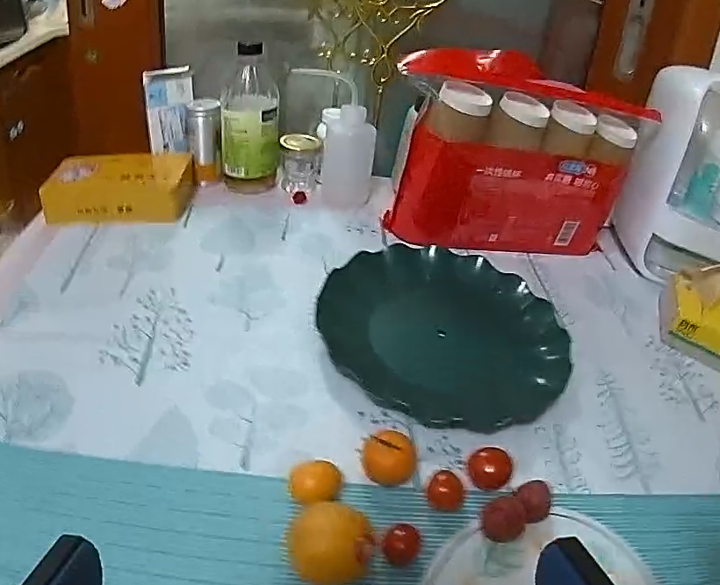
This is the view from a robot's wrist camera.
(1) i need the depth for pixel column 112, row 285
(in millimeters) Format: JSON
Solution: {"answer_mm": 508}
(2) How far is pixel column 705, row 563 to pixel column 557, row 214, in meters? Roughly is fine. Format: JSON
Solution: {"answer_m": 0.41}
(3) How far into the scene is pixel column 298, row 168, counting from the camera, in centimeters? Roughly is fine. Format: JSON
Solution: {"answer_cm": 68}
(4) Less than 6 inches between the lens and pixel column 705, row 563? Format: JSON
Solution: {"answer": false}
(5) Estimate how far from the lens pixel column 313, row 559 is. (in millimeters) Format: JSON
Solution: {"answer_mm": 278}
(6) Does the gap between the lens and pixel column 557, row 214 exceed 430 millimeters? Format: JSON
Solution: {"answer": true}
